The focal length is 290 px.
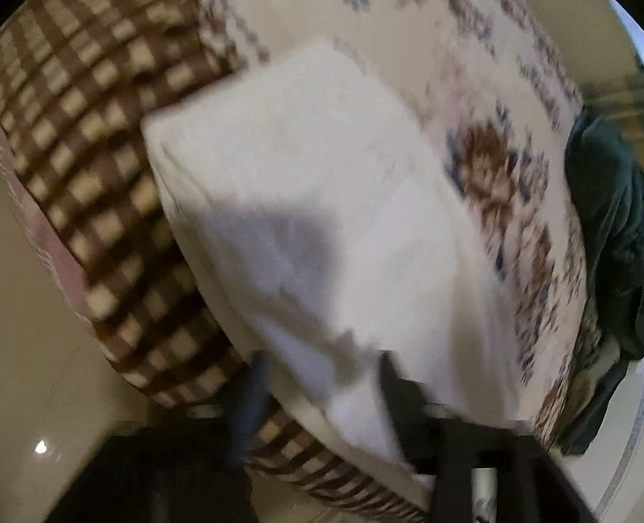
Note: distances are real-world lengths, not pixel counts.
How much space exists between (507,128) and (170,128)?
406mm

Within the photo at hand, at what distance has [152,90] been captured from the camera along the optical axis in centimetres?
10.8

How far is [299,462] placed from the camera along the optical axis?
0.153 meters

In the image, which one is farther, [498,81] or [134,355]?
[498,81]

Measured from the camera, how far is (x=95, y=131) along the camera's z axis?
97mm

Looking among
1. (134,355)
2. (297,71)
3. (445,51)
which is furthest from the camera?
(445,51)

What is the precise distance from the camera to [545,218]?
37.6 centimetres

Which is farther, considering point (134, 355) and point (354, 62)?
point (354, 62)

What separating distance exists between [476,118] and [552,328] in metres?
0.411

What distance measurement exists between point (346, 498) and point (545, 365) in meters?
0.455

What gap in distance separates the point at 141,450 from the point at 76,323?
21.74 inches

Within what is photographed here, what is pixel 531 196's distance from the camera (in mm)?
342

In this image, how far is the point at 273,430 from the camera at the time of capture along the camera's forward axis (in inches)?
5.62

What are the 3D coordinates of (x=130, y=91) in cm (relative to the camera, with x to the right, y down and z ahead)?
(-9.7, -8.9, 10.2)

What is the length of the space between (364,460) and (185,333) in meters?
0.150

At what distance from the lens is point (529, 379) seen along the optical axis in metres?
0.346

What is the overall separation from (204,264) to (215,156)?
5.3cm

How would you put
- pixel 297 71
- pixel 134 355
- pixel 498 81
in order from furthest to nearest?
pixel 498 81 → pixel 297 71 → pixel 134 355

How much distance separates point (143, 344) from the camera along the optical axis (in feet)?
0.382

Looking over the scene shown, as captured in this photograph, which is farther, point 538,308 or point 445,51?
point 538,308

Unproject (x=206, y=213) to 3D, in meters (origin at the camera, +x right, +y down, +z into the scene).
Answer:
(-0.054, -0.023, 0.124)

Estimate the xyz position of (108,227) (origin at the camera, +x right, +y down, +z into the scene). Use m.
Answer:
(-0.101, -0.018, 0.106)

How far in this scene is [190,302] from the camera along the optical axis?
0.416 feet
